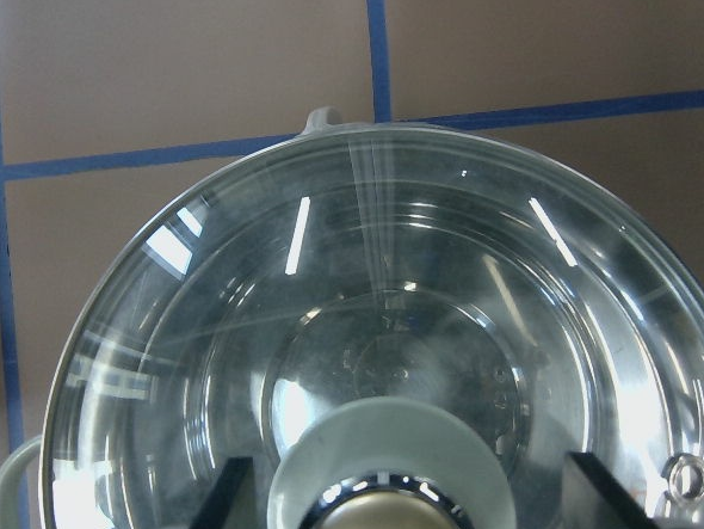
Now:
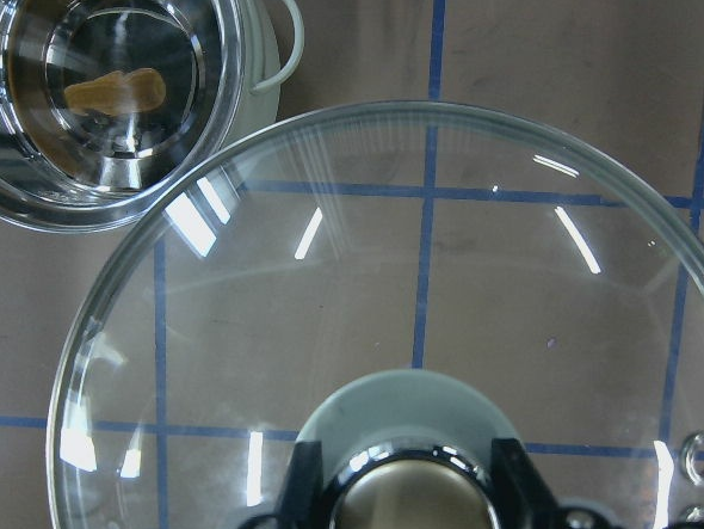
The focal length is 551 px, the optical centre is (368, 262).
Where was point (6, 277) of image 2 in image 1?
out of view
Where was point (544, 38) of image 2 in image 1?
out of view
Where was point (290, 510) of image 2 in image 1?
on the gripper
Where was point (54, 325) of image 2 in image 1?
out of view
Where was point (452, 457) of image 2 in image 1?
moved
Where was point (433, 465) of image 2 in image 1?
moved
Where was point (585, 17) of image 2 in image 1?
out of view
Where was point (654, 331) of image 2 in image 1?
out of view
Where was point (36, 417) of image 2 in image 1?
out of view
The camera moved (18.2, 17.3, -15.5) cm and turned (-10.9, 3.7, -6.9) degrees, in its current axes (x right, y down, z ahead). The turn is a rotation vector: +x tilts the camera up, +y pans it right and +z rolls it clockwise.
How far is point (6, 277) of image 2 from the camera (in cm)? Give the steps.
In image 1: out of view, so can't triangulate
Estimated depth ≈ 50.9 cm
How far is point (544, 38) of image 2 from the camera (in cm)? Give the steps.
In image 1: out of view, so can't triangulate
Estimated depth ≈ 46.5 cm
